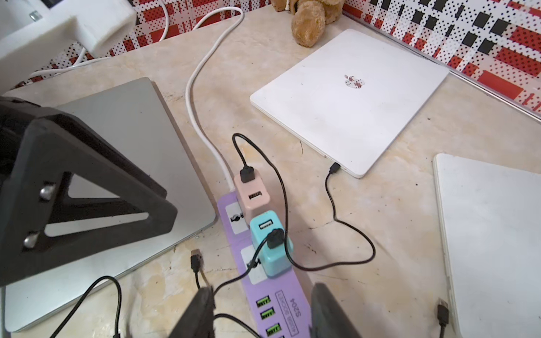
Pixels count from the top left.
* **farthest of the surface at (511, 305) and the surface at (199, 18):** the surface at (199, 18)
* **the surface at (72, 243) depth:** 0.114 m
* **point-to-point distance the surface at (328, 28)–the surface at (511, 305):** 0.544 m
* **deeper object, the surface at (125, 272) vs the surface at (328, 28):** the surface at (328, 28)
